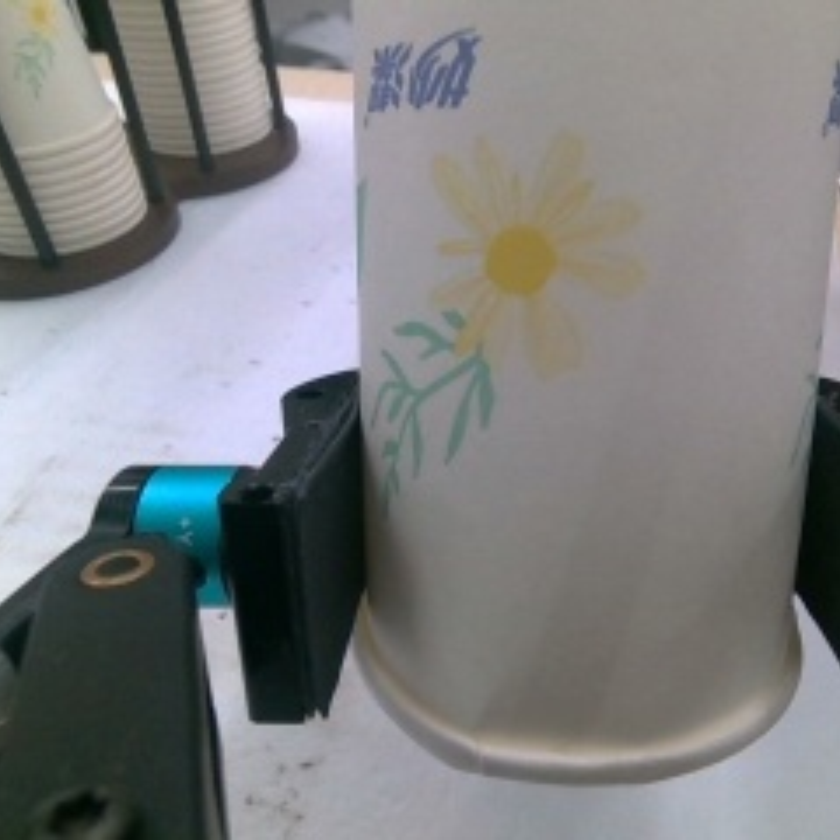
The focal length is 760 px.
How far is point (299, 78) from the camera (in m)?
0.55
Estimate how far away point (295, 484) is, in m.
0.08
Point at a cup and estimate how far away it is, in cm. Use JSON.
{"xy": [586, 351], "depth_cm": 7.3}
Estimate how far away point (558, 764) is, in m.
0.08
